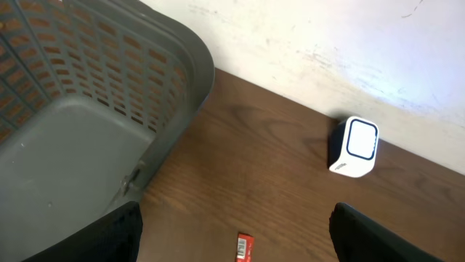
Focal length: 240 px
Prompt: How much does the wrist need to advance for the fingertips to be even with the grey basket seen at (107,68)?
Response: 12.1 inches.

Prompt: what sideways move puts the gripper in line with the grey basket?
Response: 8.0 inches left.

